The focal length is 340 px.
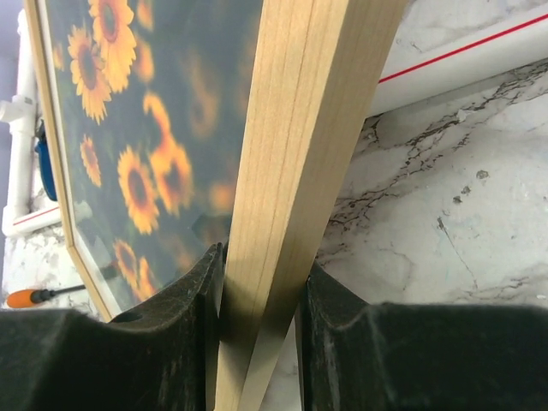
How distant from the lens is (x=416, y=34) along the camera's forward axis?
21.6 centimetres

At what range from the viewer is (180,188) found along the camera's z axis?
0.166 m

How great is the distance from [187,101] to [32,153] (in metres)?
0.556

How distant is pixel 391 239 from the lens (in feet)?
0.693

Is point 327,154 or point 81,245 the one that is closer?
point 327,154

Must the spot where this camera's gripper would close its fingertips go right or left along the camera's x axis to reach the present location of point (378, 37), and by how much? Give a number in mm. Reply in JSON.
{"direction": "right", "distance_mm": 29}

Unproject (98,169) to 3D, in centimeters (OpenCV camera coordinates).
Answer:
(-13.9, -3.0, 25.9)

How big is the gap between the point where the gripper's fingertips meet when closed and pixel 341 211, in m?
0.099

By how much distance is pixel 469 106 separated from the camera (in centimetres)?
19.4

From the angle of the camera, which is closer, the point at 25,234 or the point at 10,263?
the point at 25,234

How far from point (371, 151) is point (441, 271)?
0.088 meters

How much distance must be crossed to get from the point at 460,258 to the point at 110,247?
0.262 metres

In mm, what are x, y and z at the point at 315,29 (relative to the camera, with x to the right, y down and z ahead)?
(8, -39, 72)

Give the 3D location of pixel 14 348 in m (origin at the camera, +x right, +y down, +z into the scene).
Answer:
(-0.026, 0.014, 0.033)

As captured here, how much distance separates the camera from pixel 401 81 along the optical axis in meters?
0.189

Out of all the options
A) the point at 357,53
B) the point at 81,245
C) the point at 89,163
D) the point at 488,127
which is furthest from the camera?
the point at 81,245

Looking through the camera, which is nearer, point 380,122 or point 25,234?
point 380,122

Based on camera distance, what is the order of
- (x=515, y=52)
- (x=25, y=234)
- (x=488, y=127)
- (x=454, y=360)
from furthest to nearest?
(x=25, y=234)
(x=488, y=127)
(x=515, y=52)
(x=454, y=360)

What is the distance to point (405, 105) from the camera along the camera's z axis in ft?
0.705

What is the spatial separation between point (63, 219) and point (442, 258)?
14.98 inches

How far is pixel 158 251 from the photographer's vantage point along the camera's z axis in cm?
20.7

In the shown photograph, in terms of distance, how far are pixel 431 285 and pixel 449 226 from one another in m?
0.036

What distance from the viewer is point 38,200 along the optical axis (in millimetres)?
527

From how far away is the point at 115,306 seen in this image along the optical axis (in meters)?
0.320

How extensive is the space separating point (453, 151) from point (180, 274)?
17.4cm

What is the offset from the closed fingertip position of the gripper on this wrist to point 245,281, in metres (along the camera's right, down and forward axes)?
(-0.005, 0.005, -0.038)

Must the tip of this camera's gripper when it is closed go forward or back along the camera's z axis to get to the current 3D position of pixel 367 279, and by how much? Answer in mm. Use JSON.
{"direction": "forward", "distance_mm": 68}
